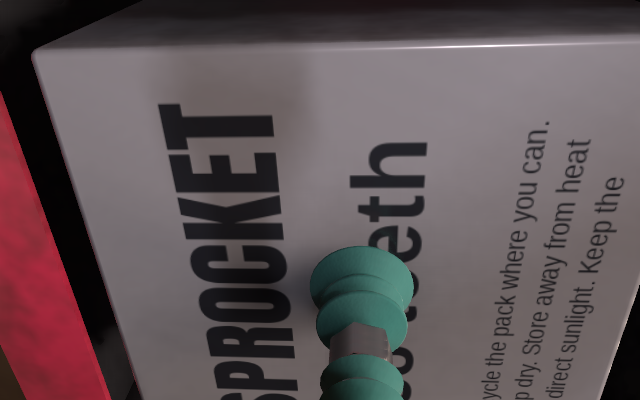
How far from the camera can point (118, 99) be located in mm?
104

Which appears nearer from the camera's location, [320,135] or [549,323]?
[320,135]

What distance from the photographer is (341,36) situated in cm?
9.9

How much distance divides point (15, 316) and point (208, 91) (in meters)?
0.086

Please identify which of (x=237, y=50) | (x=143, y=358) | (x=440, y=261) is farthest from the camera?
(x=143, y=358)

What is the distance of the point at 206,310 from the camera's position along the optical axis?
131 mm

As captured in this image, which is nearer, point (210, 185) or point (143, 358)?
point (210, 185)

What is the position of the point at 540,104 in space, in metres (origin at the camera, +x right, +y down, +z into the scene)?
(0.042, -0.018, 0.098)

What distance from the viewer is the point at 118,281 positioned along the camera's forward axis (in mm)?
128

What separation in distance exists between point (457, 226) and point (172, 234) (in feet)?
0.214

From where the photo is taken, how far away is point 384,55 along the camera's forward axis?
0.313 ft

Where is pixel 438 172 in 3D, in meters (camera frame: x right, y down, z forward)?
(0.025, -0.006, 0.107)

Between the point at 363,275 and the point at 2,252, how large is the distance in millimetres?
88

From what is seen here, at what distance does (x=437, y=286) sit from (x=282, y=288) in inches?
1.47

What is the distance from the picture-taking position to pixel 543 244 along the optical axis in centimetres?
11.4

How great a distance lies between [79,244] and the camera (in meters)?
0.177

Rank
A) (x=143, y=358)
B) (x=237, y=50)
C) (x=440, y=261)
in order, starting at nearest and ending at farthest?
(x=237, y=50), (x=440, y=261), (x=143, y=358)

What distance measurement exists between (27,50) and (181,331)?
9.3 centimetres

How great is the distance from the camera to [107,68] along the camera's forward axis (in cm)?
10.1

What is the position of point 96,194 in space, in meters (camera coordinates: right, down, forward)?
(-0.050, -0.001, 0.116)

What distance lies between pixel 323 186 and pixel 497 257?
1.70 inches

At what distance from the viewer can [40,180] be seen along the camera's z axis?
15.5cm
